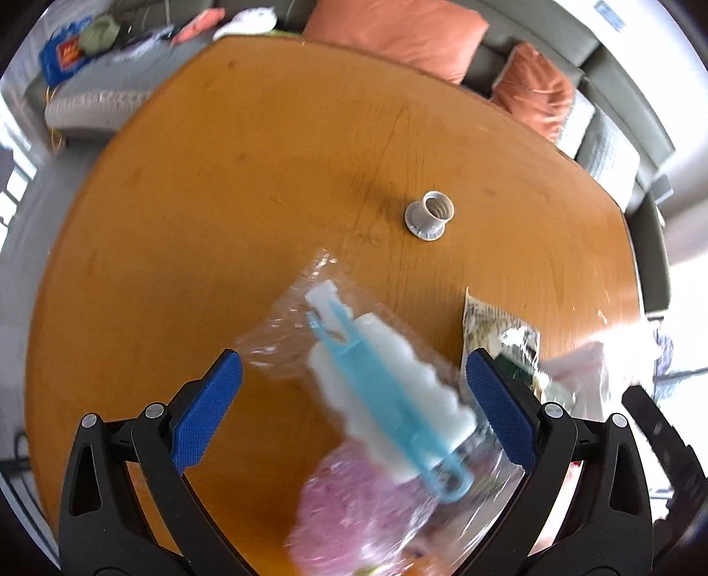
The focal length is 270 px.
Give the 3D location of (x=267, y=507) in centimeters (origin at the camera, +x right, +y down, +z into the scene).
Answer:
(-5.6, 14.1, 12.1)

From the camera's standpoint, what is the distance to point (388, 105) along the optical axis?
233 millimetres

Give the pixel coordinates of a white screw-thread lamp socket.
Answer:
(432, 215)

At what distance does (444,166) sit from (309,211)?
133 millimetres

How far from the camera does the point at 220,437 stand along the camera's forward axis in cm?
13.0

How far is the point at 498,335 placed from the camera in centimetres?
15.2

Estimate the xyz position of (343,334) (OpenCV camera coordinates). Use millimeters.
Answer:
(-6, 25, 129)

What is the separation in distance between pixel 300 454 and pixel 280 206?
161mm

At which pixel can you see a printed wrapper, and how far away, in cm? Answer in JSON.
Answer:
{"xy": [496, 324], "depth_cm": 15.6}

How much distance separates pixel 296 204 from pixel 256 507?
20.6cm

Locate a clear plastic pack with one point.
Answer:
(381, 390)

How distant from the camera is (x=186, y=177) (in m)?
0.169

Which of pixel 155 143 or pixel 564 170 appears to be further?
pixel 564 170

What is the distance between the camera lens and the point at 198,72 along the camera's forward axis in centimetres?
20.1

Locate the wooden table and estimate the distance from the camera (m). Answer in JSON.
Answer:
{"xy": [221, 222], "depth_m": 0.166}

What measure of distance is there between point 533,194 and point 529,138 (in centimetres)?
11.9

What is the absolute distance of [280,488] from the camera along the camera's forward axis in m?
0.128

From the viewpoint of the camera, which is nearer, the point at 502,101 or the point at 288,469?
the point at 288,469

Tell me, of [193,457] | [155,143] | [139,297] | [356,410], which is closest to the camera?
[193,457]

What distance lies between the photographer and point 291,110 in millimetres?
206

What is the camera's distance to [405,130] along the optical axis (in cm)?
22.7
